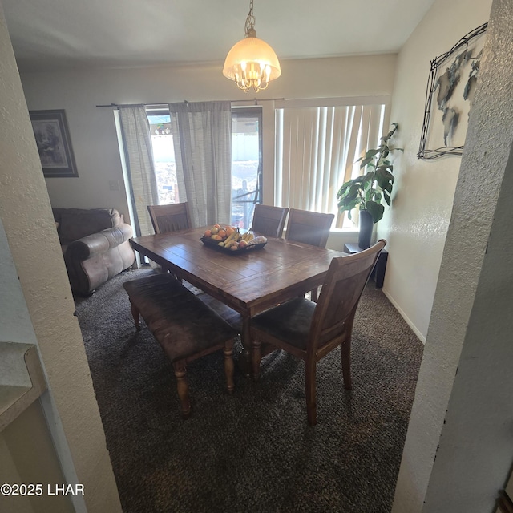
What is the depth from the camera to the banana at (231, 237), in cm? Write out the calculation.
Edges: (238, 230), (224, 246)
Real size parallel to the image plane ≈ 16.4 cm
Apparent size = √((238 − 224)² + (246 − 230)²) = 21 px
Focal length ≈ 260 px
Depth = focal length × real size / apparent size = 260 × 16.4 / 21 = 203.0 cm
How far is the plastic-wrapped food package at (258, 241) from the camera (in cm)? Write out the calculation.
Edges: (247, 242), (267, 240)
Real size parallel to the image plane ≈ 14.4 cm
Apparent size = √((267 − 247)² + (242 − 240)²) = 20 px
Depth = focal length × real size / apparent size = 260 × 14.4 / 20 = 187.2 cm
